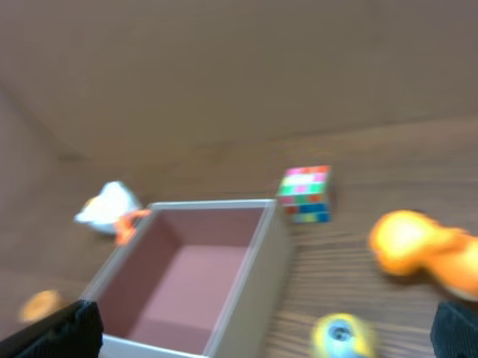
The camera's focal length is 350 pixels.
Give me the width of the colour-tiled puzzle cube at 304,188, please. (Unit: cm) 6.7 centimetres.
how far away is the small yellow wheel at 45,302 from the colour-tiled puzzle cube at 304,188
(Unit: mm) 421 millimetres.
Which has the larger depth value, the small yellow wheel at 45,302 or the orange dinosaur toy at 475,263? The small yellow wheel.
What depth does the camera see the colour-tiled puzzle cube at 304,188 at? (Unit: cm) 46.5 centimetres.
